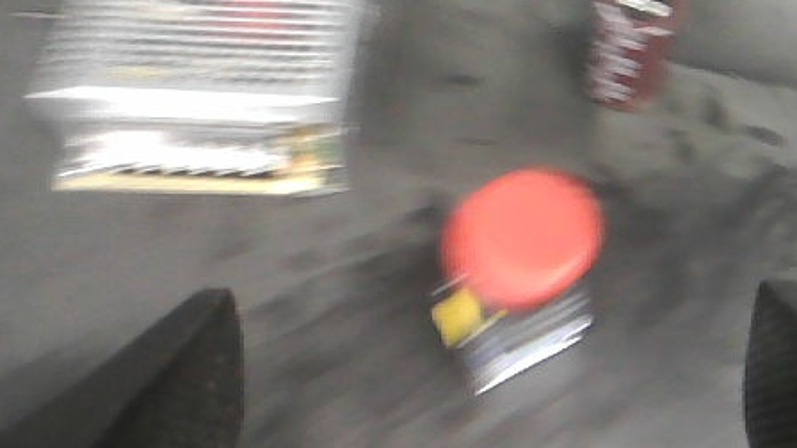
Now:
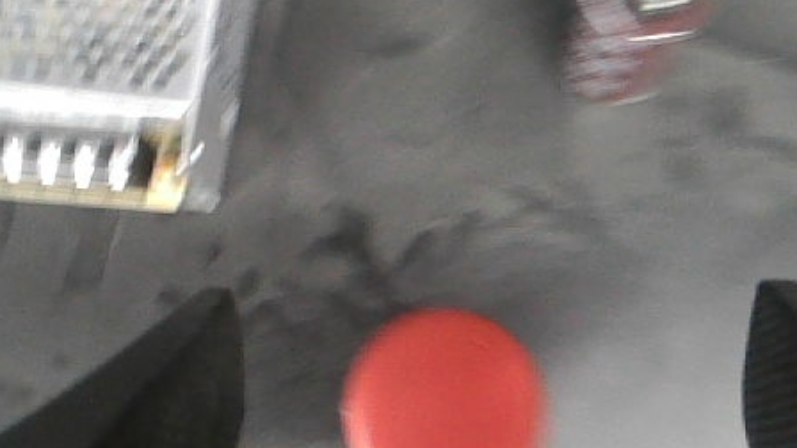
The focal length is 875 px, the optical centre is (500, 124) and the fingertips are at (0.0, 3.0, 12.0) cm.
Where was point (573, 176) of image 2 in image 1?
[601, 159]
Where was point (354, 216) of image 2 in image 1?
[440, 194]
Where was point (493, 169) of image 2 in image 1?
[539, 157]
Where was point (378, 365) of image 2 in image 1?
[482, 203]
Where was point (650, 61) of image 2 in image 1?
[648, 67]
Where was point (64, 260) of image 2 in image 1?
[233, 233]
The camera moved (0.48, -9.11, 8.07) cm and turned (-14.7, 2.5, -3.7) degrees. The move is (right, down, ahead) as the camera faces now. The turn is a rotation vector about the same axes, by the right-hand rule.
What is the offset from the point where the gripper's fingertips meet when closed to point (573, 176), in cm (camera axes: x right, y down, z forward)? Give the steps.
Same point in image 1: (601, 159)
Lens distortion: small
With the camera's turn undone = (601, 159) rotated by (14.7, -2.5, 3.7) degrees = (569, -63)
Parallax in y = -63 - 176 = -239 px
Pixels from centre = -63 - 124 = -187 px
Depth = (focal length · move down - pixels from centre · move ahead) / parallax = (875 · (-9.11) - (-187) · 8.07) / (-239) = (-7971.25 - (-1509.09)) / (-239) = -6462.16 / (-239) = 27.0 cm
Right of the camera = (x - centre x) · depth / focal length = (573 - 500) · 27.0 / 875 = 2.3 cm
Down from the camera = (y - centre y) · depth / focal length = (176 - 124) · 27.0 / 875 = 1.6 cm
Offset = (right, down, depth) - fingertips = (2.3, 1.6, 27.0) - (0.0, 3.0, 12.0) = (2.3, -1.4, 15.0) cm
Between the fingers? no
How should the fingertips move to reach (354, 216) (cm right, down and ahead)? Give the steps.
Same point in image 1: (440, 194)
Lens distortion: small
With the camera's turn undone = (440, 194) rotated by (14.7, -2.5, 3.7) degrees = (403, -38)
Parallax in y = -38 - 216 = -254 px
Pixels from centre = -38 - 124 = -162 px
Depth = (focal length · move down - pixels from centre · move ahead) / parallax = (875 · (-9.11) - (-162) · 8.07) / (-254) = (-7971.25 - (-1307.34)) / (-254) = -6663.91 / (-254) = 26.2 cm
Right of the camera = (x - centre x) · depth / focal length = (354 - 500) · 26.2 / 875 = -4.4 cm
Down from the camera = (y - centre y) · depth / focal length = (216 - 124) · 26.2 / 875 = 2.8 cm
Offset = (right, down, depth) - fingertips = (-4.4, 2.8, 26.2) - (0.0, 3.0, 12.0) = (-4.4, -0.2, 14.2) cm
Between the fingers? no
